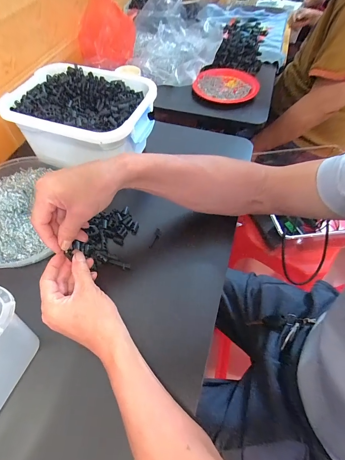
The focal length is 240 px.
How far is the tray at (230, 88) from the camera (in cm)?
63.1
